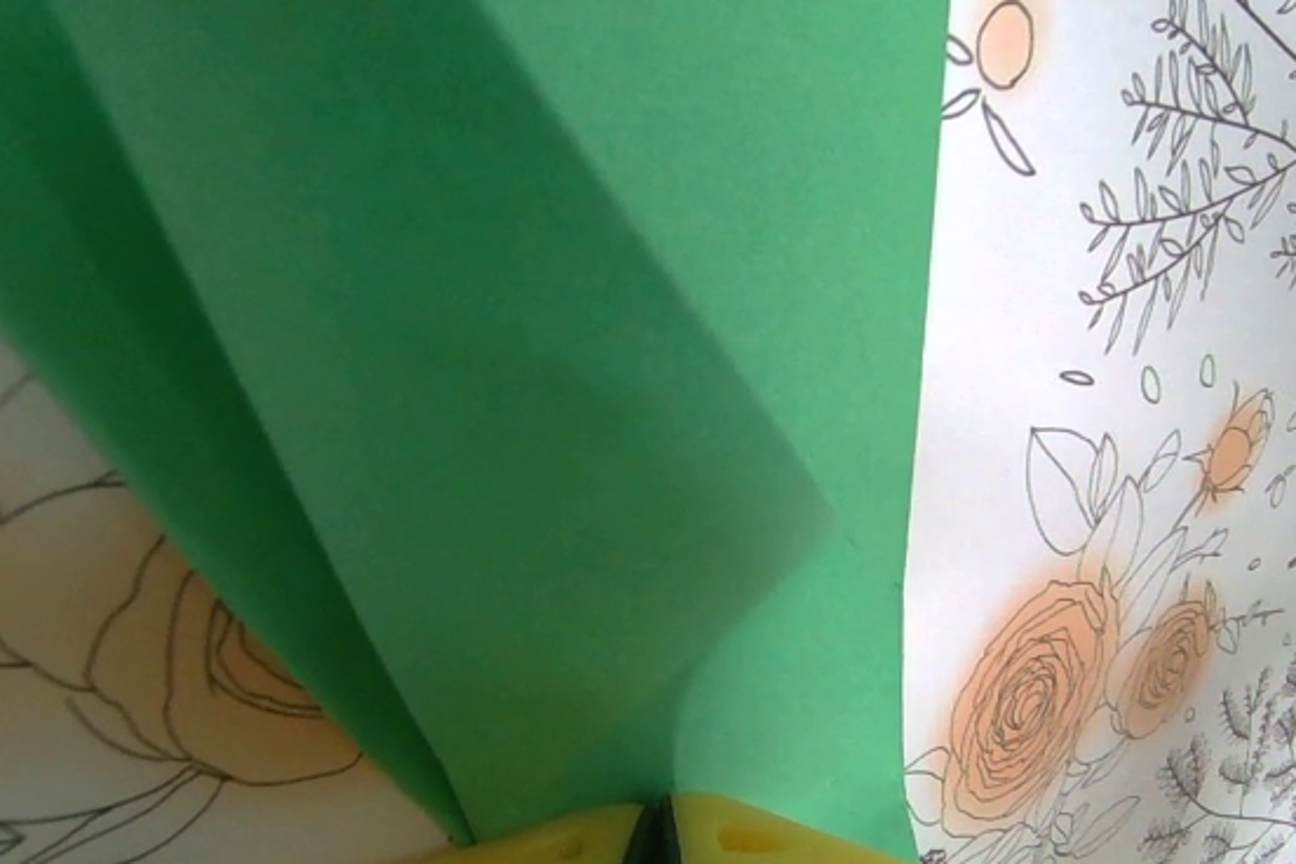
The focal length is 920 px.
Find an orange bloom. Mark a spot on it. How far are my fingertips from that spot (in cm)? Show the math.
Where the fingertips would meet: at (647, 831), depth ~ 9.4 cm
Orange bloom: at (1027, 700), depth ~ 13.1 cm
Forward = object depth - fingertip depth = 13.1 - 9.4 = 3.7 cm
Right of the fingertips ~ 5.5 cm
Down from the fingertips ~ -0.5 cm
Straight-line distance = sqrt(forward**2 + right**2 + down**2) = sqrt(3.7**2 + 5.5**2 + (-0.5)**2) = 6.6 cm
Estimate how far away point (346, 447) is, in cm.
6.5
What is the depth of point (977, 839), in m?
0.135
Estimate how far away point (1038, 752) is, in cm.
13.8
